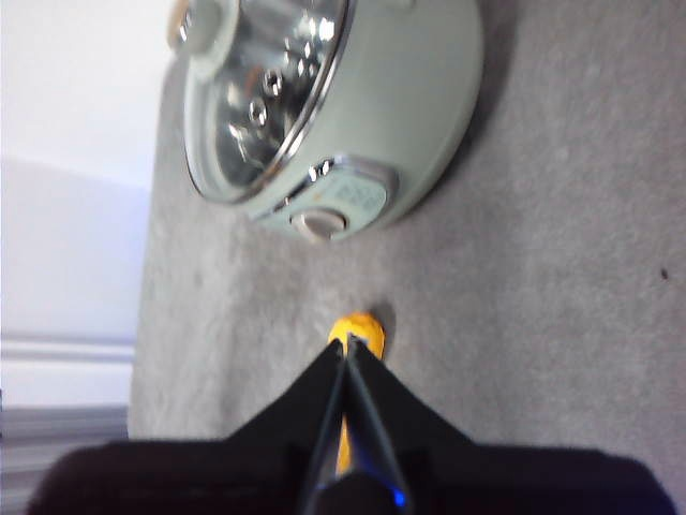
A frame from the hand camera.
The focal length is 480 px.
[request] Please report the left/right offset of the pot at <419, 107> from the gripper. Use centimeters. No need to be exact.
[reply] It's 4 centimeters to the right.
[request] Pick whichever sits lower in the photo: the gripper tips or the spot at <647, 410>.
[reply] In the photo, the spot at <647, 410> appears lower than the gripper tips.
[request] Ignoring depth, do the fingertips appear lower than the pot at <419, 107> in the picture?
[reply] Yes.
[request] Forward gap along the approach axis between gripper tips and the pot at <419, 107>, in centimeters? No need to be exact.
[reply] 21 centimeters forward.
